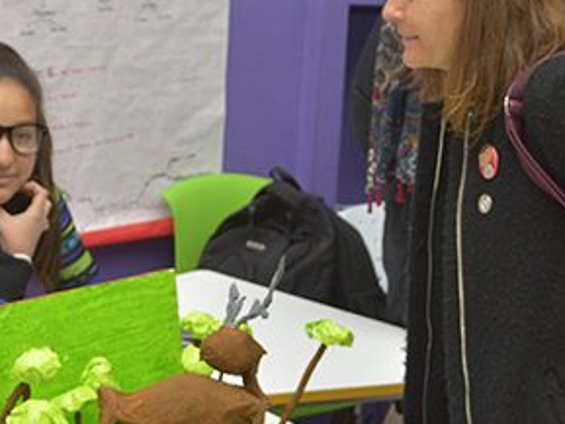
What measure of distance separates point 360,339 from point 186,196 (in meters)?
1.01

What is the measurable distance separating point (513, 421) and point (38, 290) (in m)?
1.18

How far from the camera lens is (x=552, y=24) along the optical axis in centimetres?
179

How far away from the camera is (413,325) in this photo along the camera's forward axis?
1.97 m

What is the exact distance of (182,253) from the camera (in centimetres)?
355

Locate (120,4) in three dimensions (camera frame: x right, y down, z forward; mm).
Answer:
(-403, -514, 3391)

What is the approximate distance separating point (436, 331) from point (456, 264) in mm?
146

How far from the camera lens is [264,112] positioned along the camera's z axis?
12.6 feet

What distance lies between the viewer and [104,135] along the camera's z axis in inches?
135

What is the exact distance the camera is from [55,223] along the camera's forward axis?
2.52 metres

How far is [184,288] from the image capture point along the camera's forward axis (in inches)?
114

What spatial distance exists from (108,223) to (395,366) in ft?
3.95

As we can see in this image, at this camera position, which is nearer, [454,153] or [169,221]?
[454,153]

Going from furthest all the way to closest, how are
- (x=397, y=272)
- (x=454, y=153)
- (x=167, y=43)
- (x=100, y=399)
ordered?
(x=167, y=43) > (x=397, y=272) > (x=454, y=153) > (x=100, y=399)

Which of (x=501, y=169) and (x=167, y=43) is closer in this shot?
(x=501, y=169)

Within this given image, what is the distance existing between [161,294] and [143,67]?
5.83ft

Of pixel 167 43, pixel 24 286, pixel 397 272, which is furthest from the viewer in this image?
pixel 167 43

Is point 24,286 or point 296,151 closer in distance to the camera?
point 24,286

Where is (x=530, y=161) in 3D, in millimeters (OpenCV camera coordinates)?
(310, -64, 1732)

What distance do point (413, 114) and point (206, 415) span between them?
1275 mm

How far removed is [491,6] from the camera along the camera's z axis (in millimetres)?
1783

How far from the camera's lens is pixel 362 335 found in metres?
2.69

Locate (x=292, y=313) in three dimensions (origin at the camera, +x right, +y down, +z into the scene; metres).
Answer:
(0.02, 0.20, 2.79)
